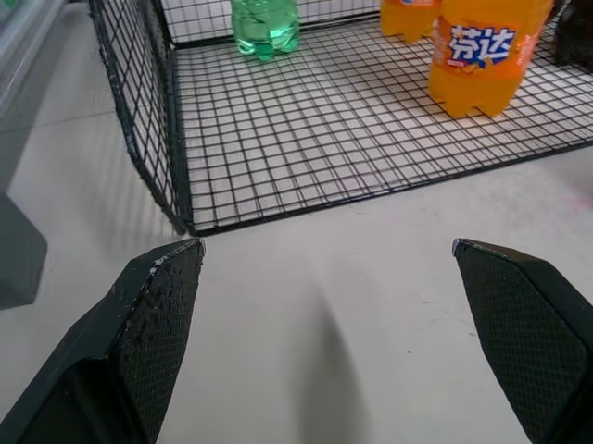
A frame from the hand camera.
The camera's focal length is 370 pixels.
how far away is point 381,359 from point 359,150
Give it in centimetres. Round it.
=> 14 centimetres
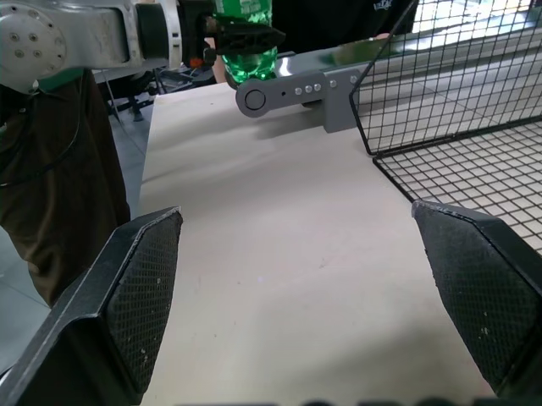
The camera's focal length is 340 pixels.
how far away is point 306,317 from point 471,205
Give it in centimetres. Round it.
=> 16 centimetres
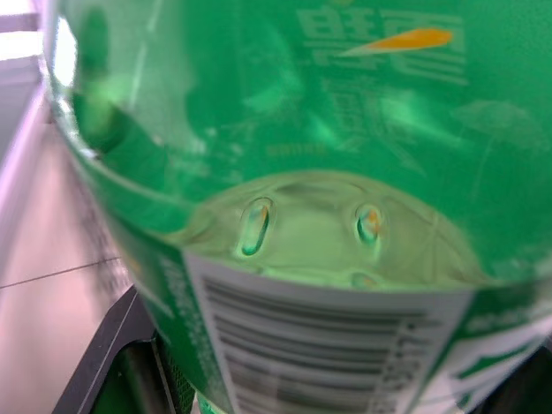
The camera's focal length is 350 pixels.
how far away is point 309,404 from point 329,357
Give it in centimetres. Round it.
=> 2 centimetres
